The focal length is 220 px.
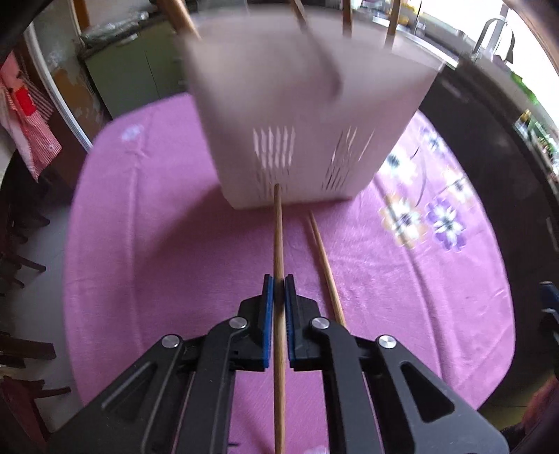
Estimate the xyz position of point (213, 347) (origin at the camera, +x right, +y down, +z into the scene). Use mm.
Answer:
(-22, 41, 63)

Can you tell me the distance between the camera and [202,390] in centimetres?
4.4

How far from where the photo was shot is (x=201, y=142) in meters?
0.235

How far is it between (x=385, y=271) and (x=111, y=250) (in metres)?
0.276

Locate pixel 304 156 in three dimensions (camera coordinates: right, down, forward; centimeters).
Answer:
(1.8, -4.9, 13.7)

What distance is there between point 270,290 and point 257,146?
0.083 meters

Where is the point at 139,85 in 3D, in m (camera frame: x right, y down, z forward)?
(-0.976, -1.018, 1.022)

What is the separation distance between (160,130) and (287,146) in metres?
0.228

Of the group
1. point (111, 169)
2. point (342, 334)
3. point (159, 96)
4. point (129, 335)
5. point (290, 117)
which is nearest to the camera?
point (342, 334)

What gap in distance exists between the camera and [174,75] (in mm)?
1126

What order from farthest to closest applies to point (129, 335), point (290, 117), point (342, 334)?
point (129, 335)
point (290, 117)
point (342, 334)

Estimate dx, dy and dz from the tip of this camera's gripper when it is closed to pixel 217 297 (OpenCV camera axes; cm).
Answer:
(-4.9, 2.2, 3.7)

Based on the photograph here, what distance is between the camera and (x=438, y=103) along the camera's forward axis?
0.507 m

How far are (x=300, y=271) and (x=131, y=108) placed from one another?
5.753 feet

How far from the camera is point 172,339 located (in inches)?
2.52

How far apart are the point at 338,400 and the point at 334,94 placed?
0.124 metres

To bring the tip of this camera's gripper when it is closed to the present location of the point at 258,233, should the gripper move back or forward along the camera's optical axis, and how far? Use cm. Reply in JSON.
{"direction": "forward", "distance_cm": 6.1}

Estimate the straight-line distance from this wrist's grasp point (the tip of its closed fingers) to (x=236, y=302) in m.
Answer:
0.055

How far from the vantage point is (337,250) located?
18.8 centimetres

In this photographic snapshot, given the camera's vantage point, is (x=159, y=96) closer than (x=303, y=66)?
No

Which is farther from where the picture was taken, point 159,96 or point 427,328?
point 159,96

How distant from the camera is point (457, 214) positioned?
0.692 ft

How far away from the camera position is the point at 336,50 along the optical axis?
0.066 metres

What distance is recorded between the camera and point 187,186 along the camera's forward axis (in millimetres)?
209

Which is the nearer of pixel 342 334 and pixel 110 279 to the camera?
pixel 342 334

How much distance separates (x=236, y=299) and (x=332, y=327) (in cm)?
10.9

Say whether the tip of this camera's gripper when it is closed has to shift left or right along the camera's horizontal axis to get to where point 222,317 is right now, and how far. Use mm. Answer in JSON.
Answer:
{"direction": "left", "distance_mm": 45}
